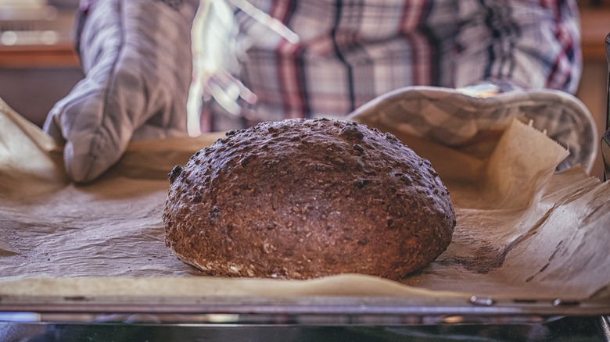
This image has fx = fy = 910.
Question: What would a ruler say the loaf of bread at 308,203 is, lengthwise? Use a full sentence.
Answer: Physically, the loaf of bread at 308,203 is about 22.1 cm in length.

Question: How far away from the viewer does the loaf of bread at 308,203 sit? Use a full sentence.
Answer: The range from the camera to the loaf of bread at 308,203 is 69.1 cm.

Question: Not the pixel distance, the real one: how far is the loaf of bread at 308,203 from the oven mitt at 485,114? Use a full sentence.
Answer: Measured in 3D, the distance from the loaf of bread at 308,203 to the oven mitt at 485,114 is 27.7 cm.

